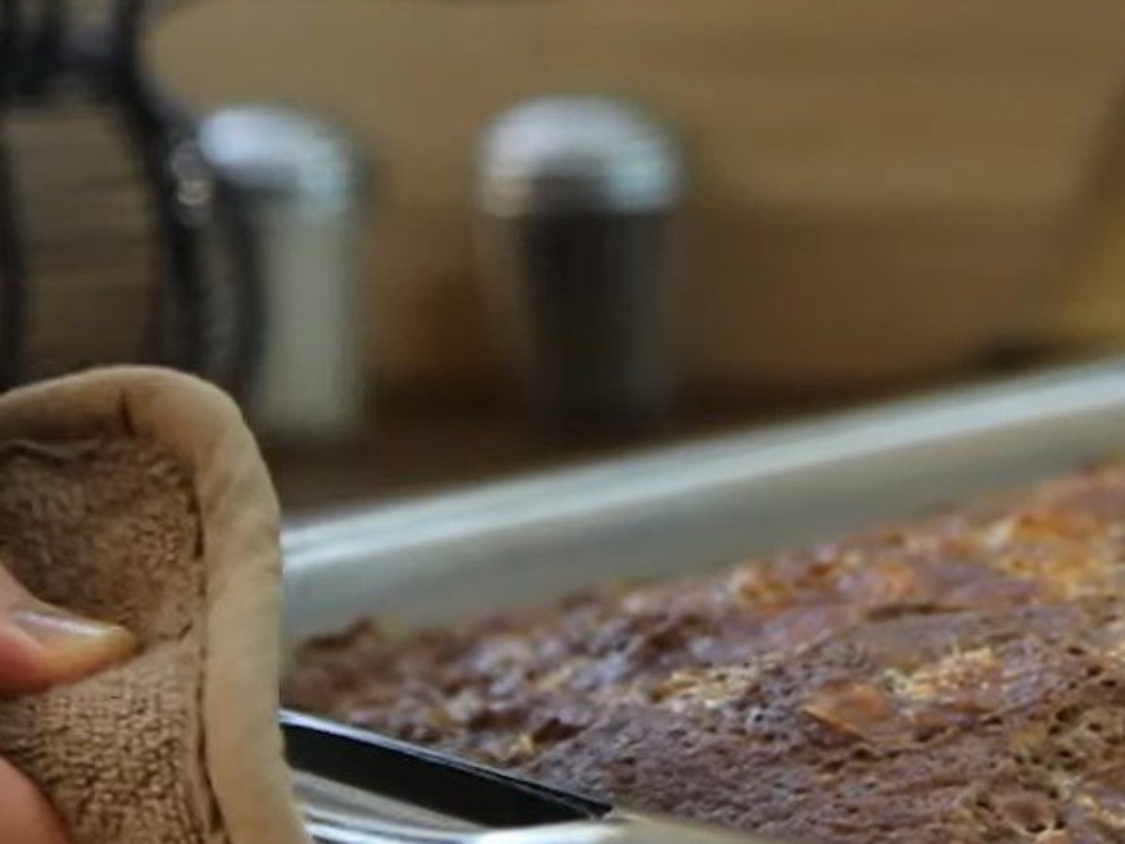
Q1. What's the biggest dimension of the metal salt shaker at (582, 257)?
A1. 0.09 m

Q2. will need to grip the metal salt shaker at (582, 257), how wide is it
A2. 0.05 m

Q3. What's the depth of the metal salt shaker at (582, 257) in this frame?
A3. 1.26 m

